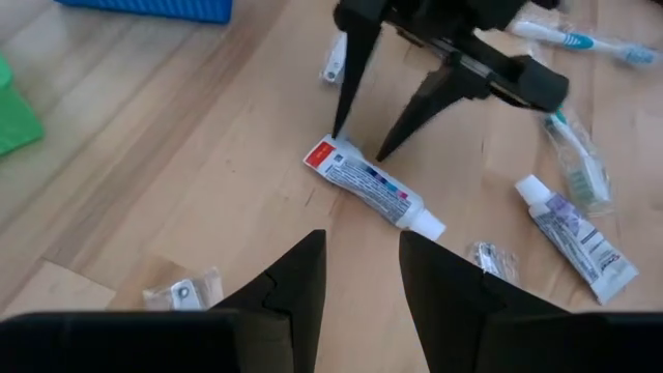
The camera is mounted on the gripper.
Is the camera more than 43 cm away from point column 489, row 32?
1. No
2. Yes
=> 1.
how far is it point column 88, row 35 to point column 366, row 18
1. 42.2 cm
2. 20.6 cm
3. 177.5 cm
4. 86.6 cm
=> 2.
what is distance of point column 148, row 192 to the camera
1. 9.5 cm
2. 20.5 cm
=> 2.
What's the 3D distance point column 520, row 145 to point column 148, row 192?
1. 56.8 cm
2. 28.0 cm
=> 2.
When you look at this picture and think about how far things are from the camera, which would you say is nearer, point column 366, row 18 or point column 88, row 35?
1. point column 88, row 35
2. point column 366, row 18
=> 2.
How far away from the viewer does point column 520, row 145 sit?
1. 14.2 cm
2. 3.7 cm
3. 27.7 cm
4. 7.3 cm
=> 3.
